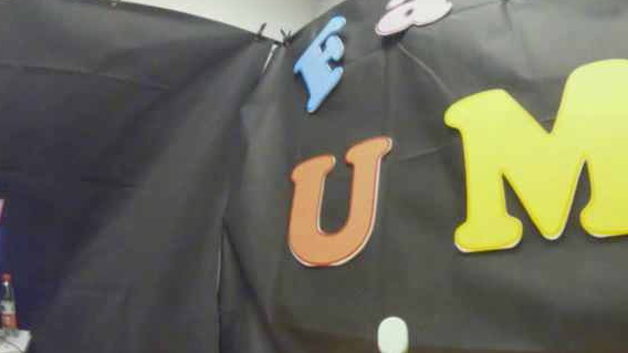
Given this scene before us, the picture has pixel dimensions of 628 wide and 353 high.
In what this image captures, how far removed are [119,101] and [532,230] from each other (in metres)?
1.269

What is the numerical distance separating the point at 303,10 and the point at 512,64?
73.82 inches

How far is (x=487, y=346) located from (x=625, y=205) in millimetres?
324

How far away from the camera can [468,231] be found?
1.776ft

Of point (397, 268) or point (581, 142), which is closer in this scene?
point (581, 142)

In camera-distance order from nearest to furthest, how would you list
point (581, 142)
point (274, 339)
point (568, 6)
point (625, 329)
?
point (625, 329), point (581, 142), point (568, 6), point (274, 339)

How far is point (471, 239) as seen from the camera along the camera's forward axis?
20.85 inches

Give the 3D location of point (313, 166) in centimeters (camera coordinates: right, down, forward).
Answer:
(-0.2, -3.1, 95.6)

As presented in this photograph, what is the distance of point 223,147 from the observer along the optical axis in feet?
4.140

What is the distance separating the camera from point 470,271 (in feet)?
1.661

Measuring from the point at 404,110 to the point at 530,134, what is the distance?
1.057 ft

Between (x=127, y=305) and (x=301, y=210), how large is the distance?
608 mm

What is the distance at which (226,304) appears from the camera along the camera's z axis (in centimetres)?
103.2

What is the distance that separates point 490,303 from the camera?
1.495 feet

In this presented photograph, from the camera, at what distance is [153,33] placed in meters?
1.208

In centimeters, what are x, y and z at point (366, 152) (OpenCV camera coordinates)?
(12.0, -6.5, 81.9)

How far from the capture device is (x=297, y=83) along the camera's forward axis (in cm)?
121.4

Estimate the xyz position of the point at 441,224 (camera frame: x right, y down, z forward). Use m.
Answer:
(0.225, 0.093, 0.592)

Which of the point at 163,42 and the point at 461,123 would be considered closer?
the point at 461,123

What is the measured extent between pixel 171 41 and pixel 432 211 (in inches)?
49.24

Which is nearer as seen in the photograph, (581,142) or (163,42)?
(581,142)

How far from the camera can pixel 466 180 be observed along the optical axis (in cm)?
58.6

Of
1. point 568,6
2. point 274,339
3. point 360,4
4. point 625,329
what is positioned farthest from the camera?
point 360,4
